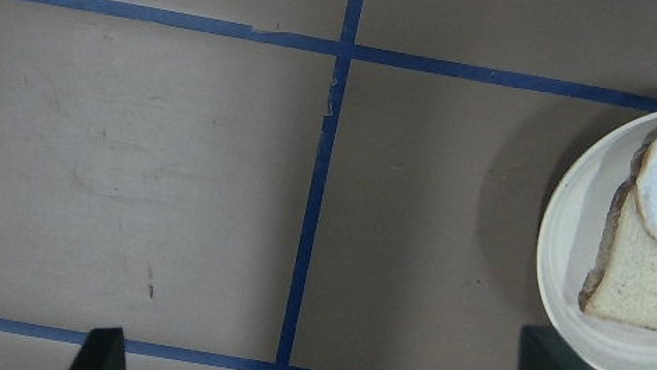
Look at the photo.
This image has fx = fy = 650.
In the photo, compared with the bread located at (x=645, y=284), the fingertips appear lower.
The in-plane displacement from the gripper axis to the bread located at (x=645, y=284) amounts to 24.7 cm right and 9.3 cm down.
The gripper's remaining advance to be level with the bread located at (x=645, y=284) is 27.8 cm.
